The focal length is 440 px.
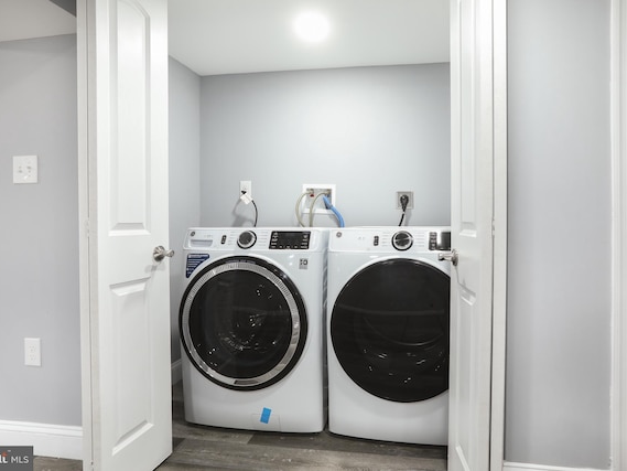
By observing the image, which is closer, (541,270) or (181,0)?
(541,270)

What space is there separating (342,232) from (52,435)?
1434 mm

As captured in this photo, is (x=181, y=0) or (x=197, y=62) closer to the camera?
(x=181, y=0)

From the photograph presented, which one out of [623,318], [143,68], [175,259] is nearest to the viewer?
[623,318]

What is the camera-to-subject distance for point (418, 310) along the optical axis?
186 cm

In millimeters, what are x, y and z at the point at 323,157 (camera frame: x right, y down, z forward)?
(63, -501, 2821)

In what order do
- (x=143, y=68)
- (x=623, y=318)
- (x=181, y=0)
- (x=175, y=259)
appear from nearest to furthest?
(x=623, y=318), (x=143, y=68), (x=181, y=0), (x=175, y=259)

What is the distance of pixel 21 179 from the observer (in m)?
1.73

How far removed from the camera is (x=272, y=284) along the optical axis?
6.40 ft

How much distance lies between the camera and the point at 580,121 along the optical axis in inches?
53.8

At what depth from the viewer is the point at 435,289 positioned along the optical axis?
1840mm

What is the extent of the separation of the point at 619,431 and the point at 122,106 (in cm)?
190

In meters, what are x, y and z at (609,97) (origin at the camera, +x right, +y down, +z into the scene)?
(0.90, -0.42, 1.35)

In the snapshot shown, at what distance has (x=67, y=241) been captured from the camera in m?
1.70

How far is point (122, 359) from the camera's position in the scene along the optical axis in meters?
1.50

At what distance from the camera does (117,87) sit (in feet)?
4.82

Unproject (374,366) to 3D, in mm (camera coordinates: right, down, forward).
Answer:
(260, 563, 1891)

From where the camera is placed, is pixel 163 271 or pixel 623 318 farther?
pixel 163 271

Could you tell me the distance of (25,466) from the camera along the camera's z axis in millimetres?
1655

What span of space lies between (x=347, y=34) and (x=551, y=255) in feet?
5.05

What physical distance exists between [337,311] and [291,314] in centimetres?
20

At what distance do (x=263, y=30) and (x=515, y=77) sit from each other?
136 centimetres

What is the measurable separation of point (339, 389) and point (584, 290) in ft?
3.47
